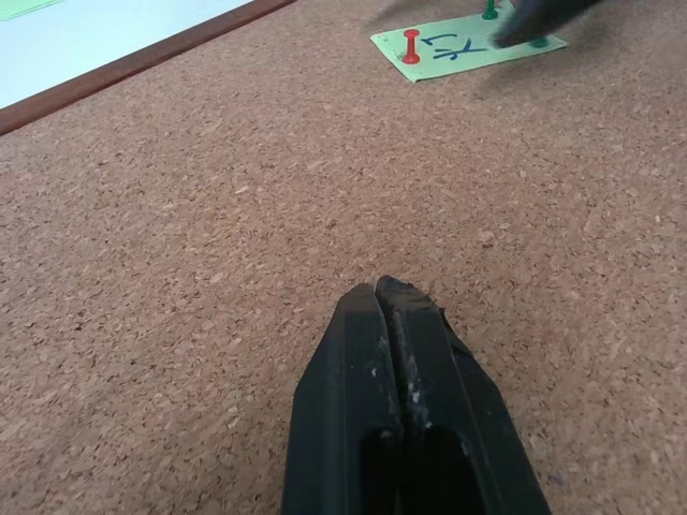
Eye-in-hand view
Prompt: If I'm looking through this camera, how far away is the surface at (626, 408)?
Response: 8.9 centimeters

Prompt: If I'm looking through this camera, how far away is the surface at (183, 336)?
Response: 10.7 centimeters

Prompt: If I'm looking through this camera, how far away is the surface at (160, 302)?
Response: 11.4 centimeters

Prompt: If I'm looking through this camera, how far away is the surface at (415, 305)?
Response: 8.2 centimeters

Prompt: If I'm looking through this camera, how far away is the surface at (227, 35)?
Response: 21.6 centimeters

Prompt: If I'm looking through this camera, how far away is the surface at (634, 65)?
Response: 17.1 centimeters

